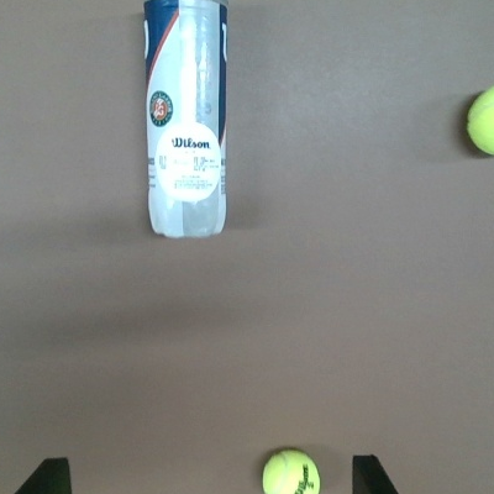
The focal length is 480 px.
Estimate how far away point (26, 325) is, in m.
0.545
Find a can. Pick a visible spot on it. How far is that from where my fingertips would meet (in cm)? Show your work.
Where the fingertips would meet: at (212, 463), depth ≈ 16.4 cm
Can: at (185, 114), depth ≈ 42.3 cm
Forward = object depth − fingertip depth = 42.3 − 16.4 = 25.9 cm
Right of the fingertips ≈ -4.0 cm
Down from the fingertips ≈ -21.5 cm
Total distance = √(forward² + right² + down²) = √(25.9² + (-4.0)² + (-21.5)²) = 33.9 cm
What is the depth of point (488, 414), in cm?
58.6
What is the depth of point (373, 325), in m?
0.550
